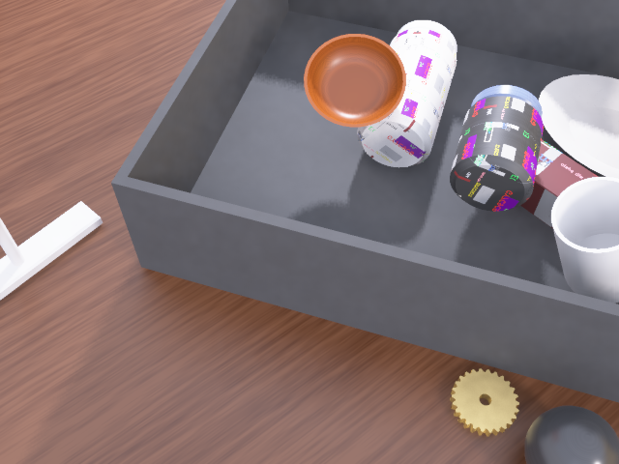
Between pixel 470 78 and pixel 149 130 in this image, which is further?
pixel 470 78

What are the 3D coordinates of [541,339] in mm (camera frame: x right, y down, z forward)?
(174, 81, 519)

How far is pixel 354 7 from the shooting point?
0.809 meters

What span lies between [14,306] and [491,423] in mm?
413

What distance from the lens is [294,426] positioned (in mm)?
543

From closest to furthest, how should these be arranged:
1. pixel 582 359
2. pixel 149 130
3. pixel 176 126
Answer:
pixel 582 359
pixel 149 130
pixel 176 126

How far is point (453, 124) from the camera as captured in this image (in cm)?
73.2

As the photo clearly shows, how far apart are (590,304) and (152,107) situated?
0.492 metres

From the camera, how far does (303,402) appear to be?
1.821ft

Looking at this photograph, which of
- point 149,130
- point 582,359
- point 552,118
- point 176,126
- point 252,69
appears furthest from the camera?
point 252,69

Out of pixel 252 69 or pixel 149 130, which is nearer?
pixel 149 130

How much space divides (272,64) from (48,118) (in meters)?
0.251

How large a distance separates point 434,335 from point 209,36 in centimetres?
33.5

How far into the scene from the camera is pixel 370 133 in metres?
0.661

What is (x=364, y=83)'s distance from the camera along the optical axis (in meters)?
0.655

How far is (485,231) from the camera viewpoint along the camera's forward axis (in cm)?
65.1

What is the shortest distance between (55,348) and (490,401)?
14.21 inches

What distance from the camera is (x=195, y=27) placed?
0.828m

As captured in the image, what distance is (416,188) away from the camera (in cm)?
68.0

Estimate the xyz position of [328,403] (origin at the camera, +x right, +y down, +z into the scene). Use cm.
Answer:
(1.5, 13.8, 55.5)

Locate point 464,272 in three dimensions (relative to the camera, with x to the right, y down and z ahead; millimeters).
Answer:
(109, 28, 486)

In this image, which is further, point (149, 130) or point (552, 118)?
point (552, 118)

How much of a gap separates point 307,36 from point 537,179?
33.2cm
